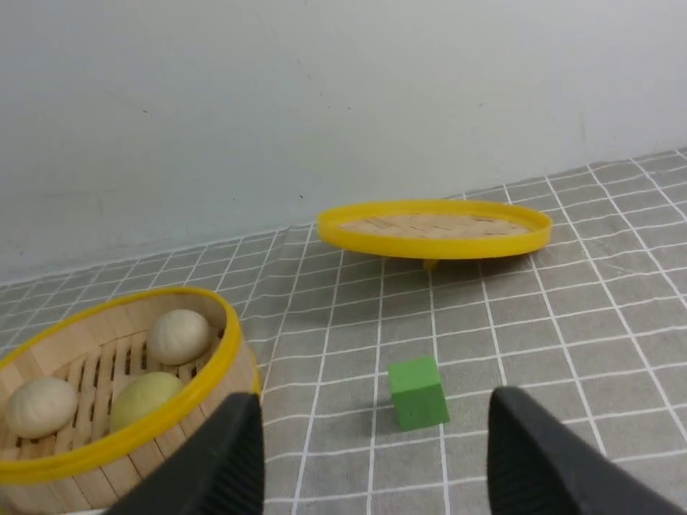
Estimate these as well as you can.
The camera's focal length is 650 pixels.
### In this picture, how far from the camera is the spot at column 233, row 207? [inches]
approximately 33 in

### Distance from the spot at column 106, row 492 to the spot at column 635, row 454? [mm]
approximately 330 mm

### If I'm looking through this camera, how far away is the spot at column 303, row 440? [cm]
approximately 46 cm

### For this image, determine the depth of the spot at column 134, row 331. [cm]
approximately 62 cm

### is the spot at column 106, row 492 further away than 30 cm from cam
yes

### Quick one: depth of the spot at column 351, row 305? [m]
approximately 0.61 m

